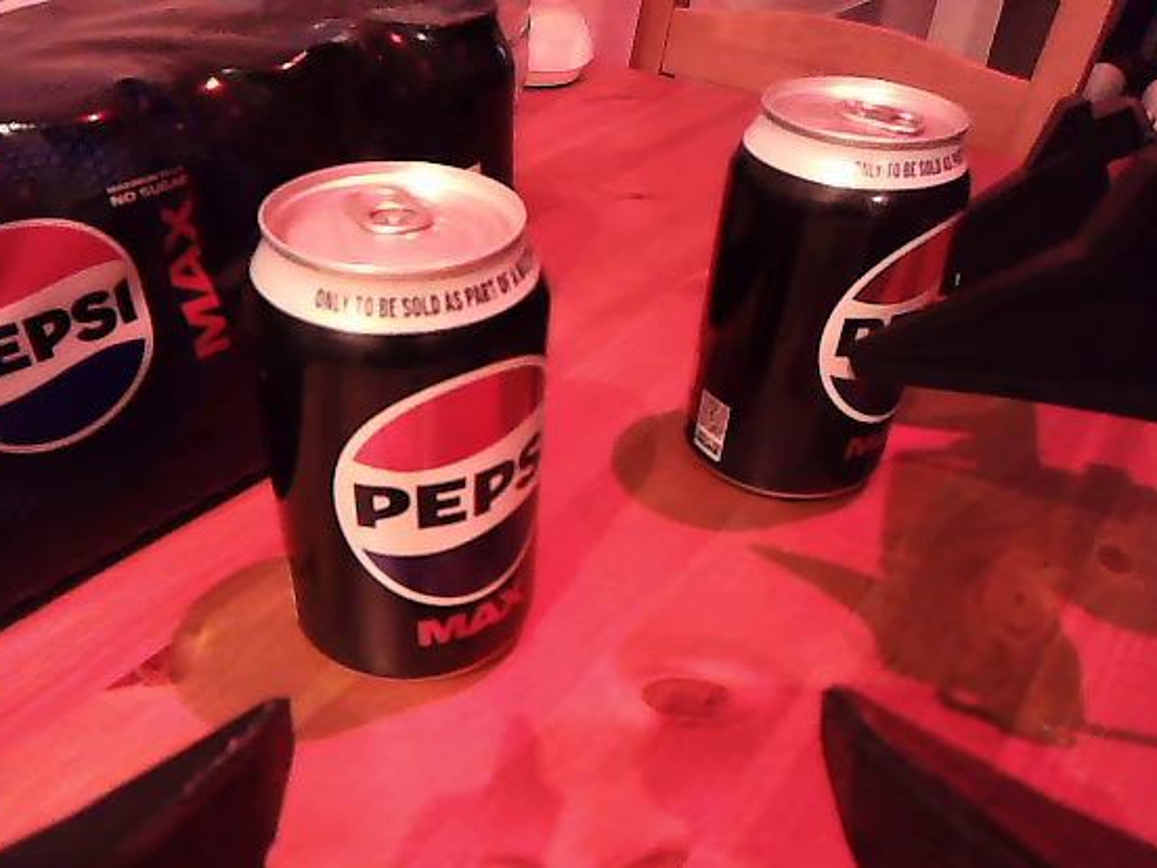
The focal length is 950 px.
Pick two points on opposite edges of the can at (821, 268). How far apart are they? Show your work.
True size ≈ 12.4 cm
Edge pixels: (751, 489), (881, 80)
Size in pixels = √((881 - 751)² + (489 - 80)²) = 429 px
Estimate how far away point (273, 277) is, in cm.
18.4
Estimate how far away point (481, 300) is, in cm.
18.2
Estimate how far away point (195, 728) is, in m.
0.234
